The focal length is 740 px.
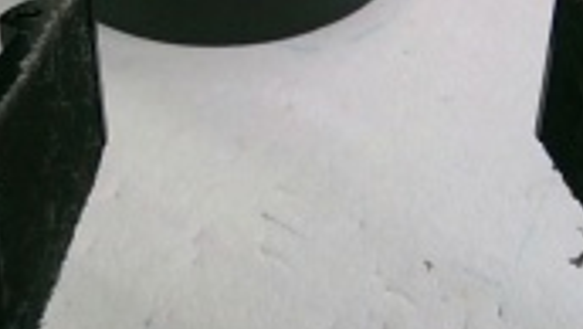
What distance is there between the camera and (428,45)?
255 mm

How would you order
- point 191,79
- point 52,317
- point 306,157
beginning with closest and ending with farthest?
point 52,317 → point 306,157 → point 191,79

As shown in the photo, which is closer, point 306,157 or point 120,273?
point 120,273

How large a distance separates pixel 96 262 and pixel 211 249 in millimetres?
30

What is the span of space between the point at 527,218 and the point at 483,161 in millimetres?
22

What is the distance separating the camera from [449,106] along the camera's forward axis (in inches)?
9.29

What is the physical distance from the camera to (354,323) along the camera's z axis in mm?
187

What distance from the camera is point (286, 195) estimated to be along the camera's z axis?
8.34 inches

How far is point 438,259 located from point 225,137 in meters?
0.07

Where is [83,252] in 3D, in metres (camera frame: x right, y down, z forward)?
(-0.055, 0.023, 0.198)

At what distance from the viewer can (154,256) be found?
7.78 inches

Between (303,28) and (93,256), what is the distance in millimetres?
108

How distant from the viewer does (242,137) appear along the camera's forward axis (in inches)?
8.88

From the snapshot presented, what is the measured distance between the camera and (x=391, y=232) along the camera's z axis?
0.670 feet

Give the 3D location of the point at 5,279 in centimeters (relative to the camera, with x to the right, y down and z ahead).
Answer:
(-3.1, 1.2, 7.9)

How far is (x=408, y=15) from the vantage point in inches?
10.44

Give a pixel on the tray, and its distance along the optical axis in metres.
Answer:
(225,5), 0.238 metres

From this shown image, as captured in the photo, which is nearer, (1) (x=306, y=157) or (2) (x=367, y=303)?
(2) (x=367, y=303)
